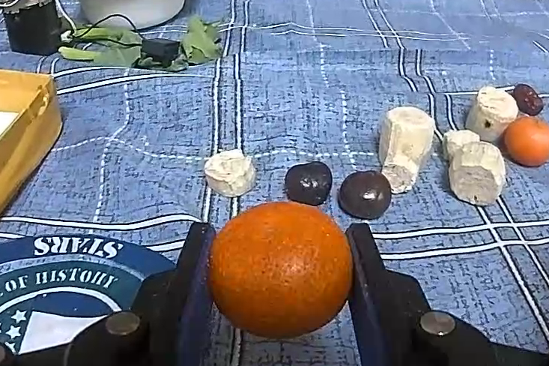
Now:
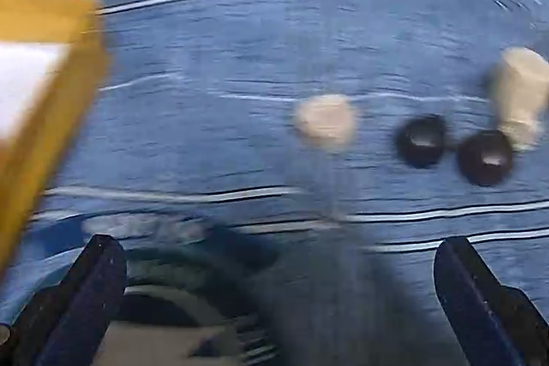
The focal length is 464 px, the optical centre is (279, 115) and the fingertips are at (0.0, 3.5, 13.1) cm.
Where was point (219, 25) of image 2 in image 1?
[154, 102]
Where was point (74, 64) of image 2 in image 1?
[31, 127]
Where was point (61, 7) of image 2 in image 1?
[23, 81]
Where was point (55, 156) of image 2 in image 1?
[10, 194]
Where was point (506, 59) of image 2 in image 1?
[389, 116]
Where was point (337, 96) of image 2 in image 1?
[239, 152]
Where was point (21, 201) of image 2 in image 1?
out of view
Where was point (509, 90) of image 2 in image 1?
[390, 140]
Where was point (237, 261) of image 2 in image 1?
[142, 270]
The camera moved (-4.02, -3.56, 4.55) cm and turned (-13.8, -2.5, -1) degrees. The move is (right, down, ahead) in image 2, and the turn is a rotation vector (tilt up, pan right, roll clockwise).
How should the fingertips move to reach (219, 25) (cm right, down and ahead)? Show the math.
Match in image 1: (154, 102)
Lens distortion: too large to triangulate
Depth by eye ≈ 26.5 cm
Right of the camera = (x - centre x) · depth / focal length = (219 - 279) · 26.5 / 464 = -3.4 cm
Down from the camera = (y - centre y) · depth / focal length = (25 - 115) · 26.5 / 464 = -5.1 cm
Offset = (right, down, depth) - fingertips = (-3.4, -5.1, 26.5) - (0.0, 3.5, 13.1) = (-3.4, -8.6, 13.4) cm
Is that point where the fingertips would close? no
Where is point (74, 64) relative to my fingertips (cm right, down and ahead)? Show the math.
Match in image 1: (31, 127)
Lens distortion: large, but it mostly cancels out here
With the camera's turn undone = (31, 127) rotated by (13.8, 2.5, 1) degrees = (52, 10)
Parallax in y = 10 - 64 = -54 px
Pixels from centre = 10 - 115 = -105 px
Depth = (focal length · move down - pixels from centre · move ahead) / parallax = (464 · (-3.56) - (-105) · 4.55) / (-54) = (-1651.84 - (-477.75)) / (-54) = -1174.09 / (-54) = 21.7 cm
Right of the camera ≈ -10.4 cm
Down from the camera ≈ -2.6 cm
Offset = (right, down, depth) - fingertips = (-10.4, -2.6, 21.7) - (0.0, 3.5, 13.1) = (-10.4, -6.1, 8.6) cm
Is that point where the fingertips would close? no
